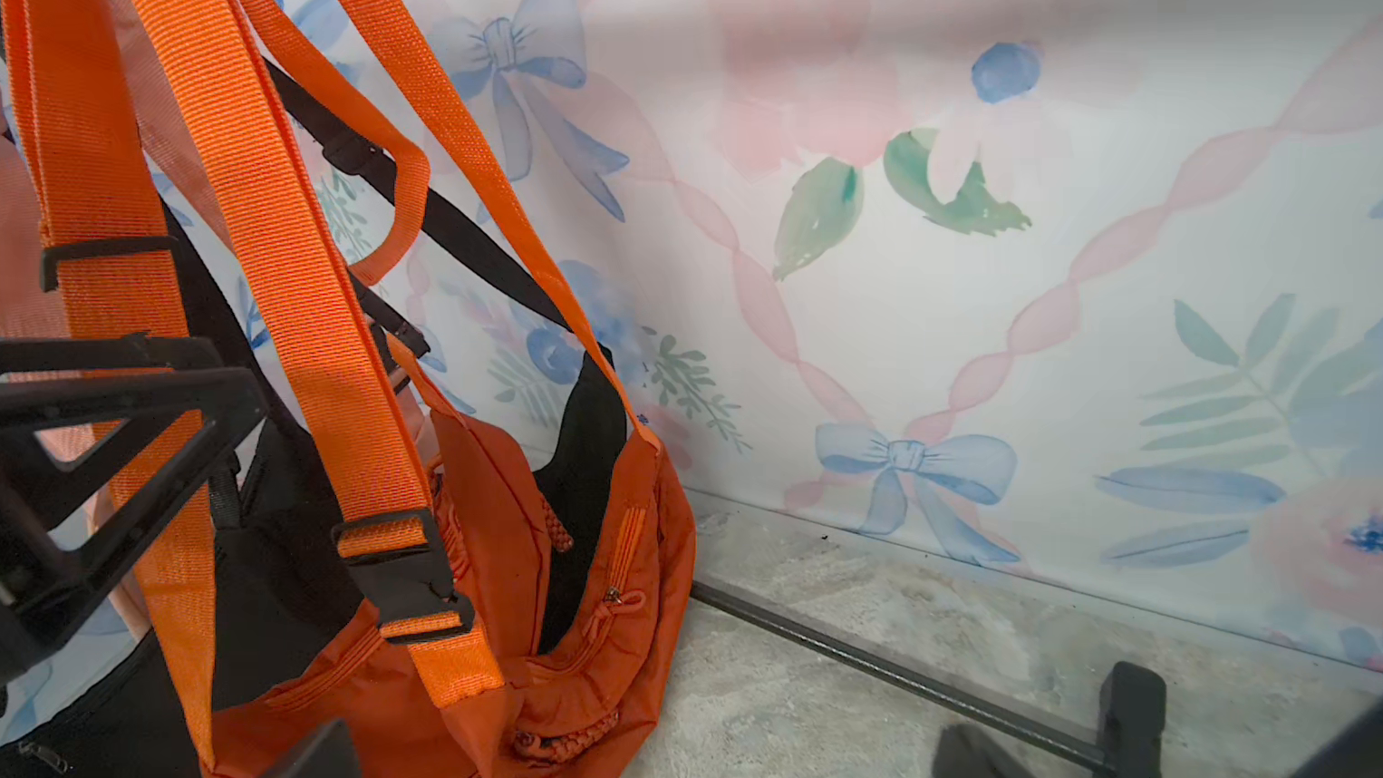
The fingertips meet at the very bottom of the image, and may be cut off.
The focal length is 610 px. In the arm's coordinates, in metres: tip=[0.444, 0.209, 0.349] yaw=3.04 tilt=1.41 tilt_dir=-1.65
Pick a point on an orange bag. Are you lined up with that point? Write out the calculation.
Orange bag: at (460, 708)
Spot straight below the gripper: below the image
Gap right in the image ≈ -0.133 m
Gap up in the image ≈ 0.118 m
Image right, in the arm's axes = (cos(yaw), sin(yaw)) = (cos(3.04), sin(3.04)) = (-0.995, 0.101)
Image up, in the arm's axes = (-sin(yaw), cos(yaw)) = (-0.101, -0.995)
Move = gap right × image right + gap up × image up = -0.133 × (-0.995, 0.101) + 0.118 × (-0.101, -0.995) = (0.120, -0.131) m
Goal = tip + move = (0.444, 0.209) + (0.120, -0.131) = (0.564, 0.078) m
Length of the move = √(0.120² + (-0.131)²) = 0.178 m
Lined up (within 0.02 m)? 0.178 ≥ 0.02, so no
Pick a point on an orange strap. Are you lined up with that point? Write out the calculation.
Orange strap: at (62, 54)
Spot straight below the gripper: below the image
Gap right in the image ≈ -0.197 m
Gap up in the image ≈ 0.198 m
Image right, in the arm's axes = (cos(yaw), sin(yaw)) = (cos(3.04), sin(3.04)) = (-0.995, 0.101)
Image up, in the arm's axes = (-sin(yaw), cos(yaw)) = (-0.101, -0.995)
Move = gap right × image right + gap up × image up = -0.197 × (-0.995, 0.101) + 0.198 × (-0.101, -0.995) = (0.176, -0.217) m
Goal = tip + move = (0.444, 0.209) + (0.176, -0.217) = (0.620, -0.008) m
Length of the move = √(0.176² + (-0.217)²) = 0.279 m
Lined up (within 0.02 m)? 0.279 ≥ 0.02, so no
